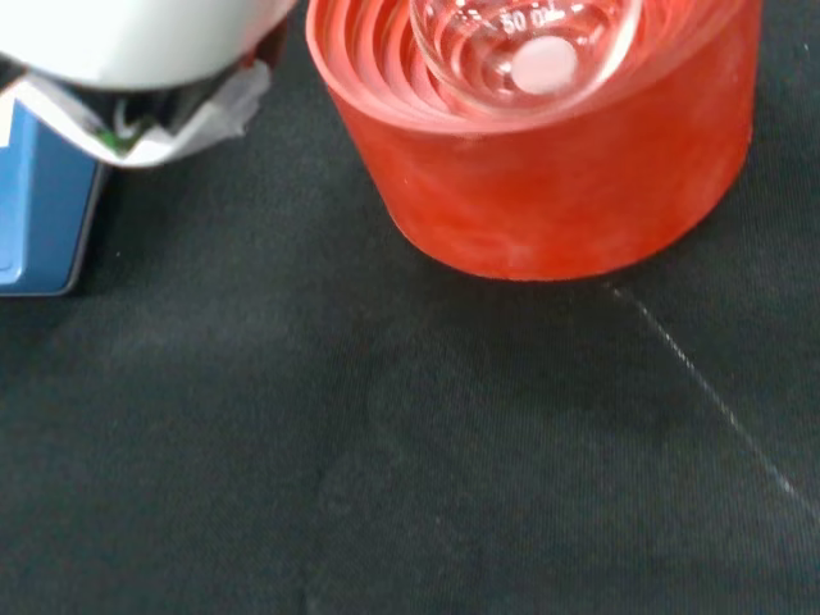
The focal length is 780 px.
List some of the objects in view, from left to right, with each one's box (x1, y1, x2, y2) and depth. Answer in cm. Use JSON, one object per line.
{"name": "blue device", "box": [0, 105, 106, 296], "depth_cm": 19.8}
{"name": "glass flask", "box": [410, 0, 643, 115], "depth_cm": 15.9}

